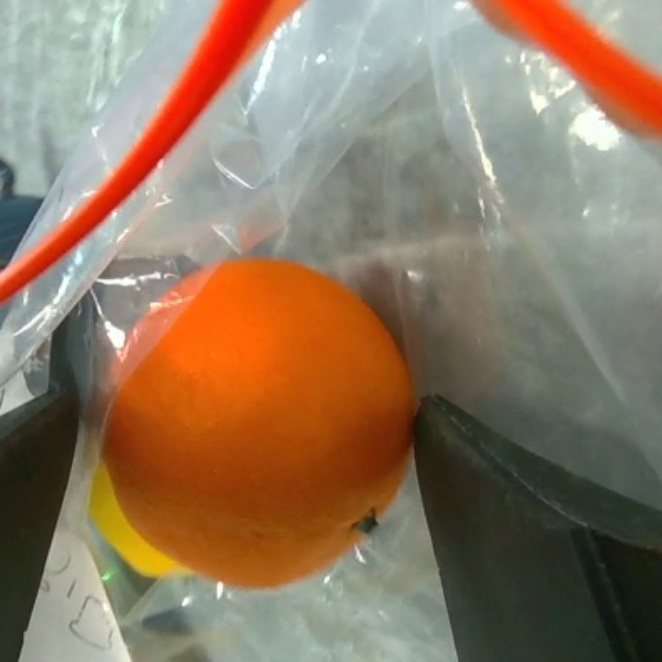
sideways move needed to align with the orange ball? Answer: 0.2 inches to the right
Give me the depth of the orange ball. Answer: 5.1 inches
